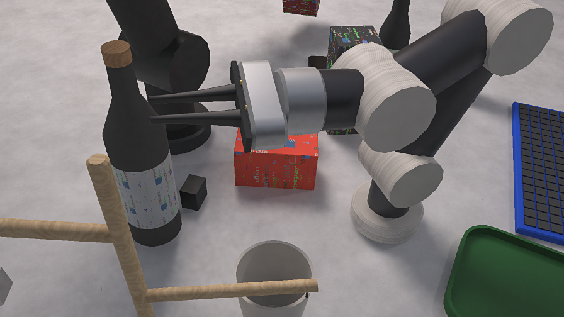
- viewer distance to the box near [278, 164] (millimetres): 730
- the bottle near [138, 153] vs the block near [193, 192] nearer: bottle
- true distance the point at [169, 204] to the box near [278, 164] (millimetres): 183
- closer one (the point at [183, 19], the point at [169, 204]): point at [169, 204]
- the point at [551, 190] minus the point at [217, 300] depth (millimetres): 154
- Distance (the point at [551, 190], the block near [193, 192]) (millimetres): 583
